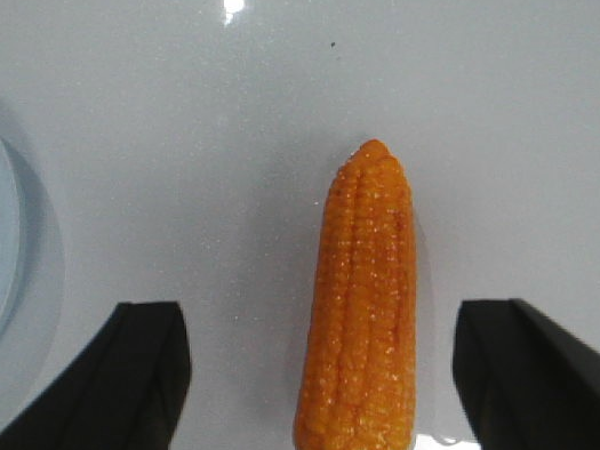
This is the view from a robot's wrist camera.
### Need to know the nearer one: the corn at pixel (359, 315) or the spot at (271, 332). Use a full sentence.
Of the corn at pixel (359, 315) and the spot at (271, 332), the one in front from the camera's view is the corn at pixel (359, 315).

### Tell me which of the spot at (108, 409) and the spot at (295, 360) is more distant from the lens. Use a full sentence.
Given the spot at (108, 409) and the spot at (295, 360), the farther one from the lens is the spot at (295, 360).

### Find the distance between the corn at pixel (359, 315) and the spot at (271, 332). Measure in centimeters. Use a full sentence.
The distance separating the corn at pixel (359, 315) and the spot at (271, 332) is roughly 6.0cm.

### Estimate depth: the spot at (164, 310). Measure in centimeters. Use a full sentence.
The spot at (164, 310) appears at a camera distance of 10.8cm.

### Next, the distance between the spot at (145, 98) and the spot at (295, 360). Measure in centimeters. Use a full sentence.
The estimated distance from the spot at (295, 360) to the spot at (145, 98) is 14.7cm.

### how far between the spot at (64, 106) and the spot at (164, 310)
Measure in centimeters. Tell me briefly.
Straight-line distance, the spot at (64, 106) to the spot at (164, 310): 21.3cm.

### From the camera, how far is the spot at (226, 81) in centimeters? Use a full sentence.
The estimated depth of the spot at (226, 81) from the camera is 27.9cm.

